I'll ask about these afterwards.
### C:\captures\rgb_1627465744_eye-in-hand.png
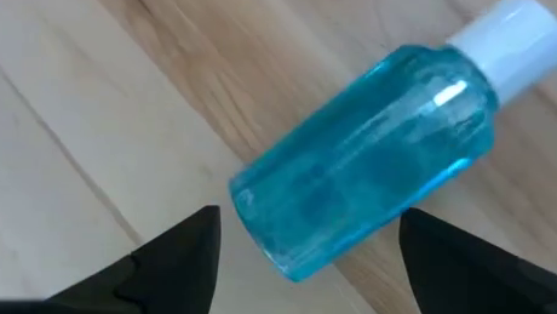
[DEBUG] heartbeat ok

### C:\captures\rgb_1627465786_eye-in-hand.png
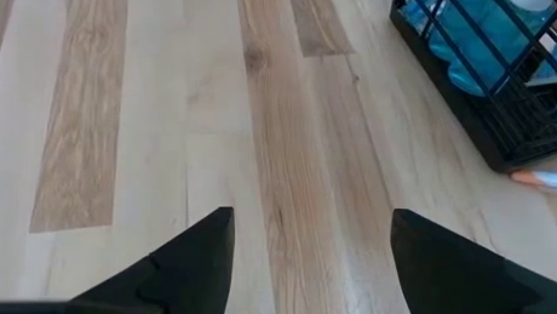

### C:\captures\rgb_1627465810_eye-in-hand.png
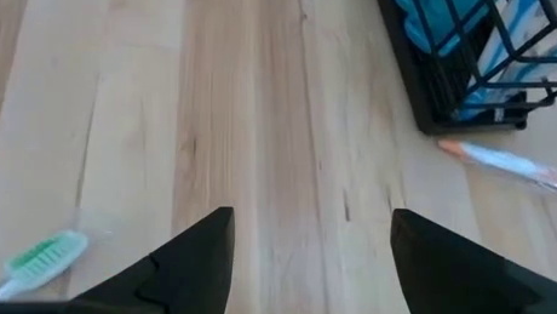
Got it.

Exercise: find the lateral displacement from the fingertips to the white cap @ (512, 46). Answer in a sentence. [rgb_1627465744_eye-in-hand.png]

The off-center distance of the white cap @ (512, 46) from the gripper centerline is 5.1 cm to the right.

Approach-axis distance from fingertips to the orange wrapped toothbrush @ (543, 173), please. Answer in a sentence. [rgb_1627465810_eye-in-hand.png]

Measured along the approach axis, the fingertips are short of the orange wrapped toothbrush @ (543, 173) by 13.6 cm.

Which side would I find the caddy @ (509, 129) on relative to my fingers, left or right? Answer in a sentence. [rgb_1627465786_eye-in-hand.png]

Compared with the jaws, the caddy @ (509, 129) is off to the right.

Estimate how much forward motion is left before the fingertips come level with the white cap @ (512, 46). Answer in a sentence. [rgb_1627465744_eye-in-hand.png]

The axial distance from the jaws to the white cap @ (512, 46) is 0.8 cm.

